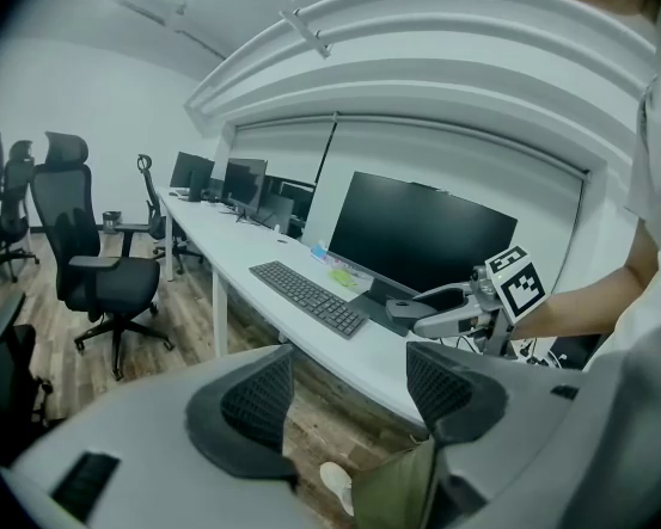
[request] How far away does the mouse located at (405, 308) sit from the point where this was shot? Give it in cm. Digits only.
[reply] 24.7
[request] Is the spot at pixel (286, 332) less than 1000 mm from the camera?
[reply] yes
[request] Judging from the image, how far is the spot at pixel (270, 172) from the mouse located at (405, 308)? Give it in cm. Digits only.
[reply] 190.8
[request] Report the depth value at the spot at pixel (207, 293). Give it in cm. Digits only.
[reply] 156.5
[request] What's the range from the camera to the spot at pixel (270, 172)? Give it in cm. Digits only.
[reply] 169.4
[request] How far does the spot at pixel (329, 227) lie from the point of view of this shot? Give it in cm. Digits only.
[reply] 136.8
